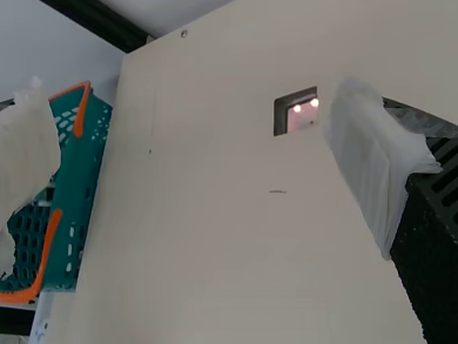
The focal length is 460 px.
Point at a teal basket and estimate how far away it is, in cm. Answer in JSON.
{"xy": [48, 229], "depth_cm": 70.2}
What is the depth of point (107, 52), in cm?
95.4
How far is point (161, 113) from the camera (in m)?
0.734
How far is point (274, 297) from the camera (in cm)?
47.6
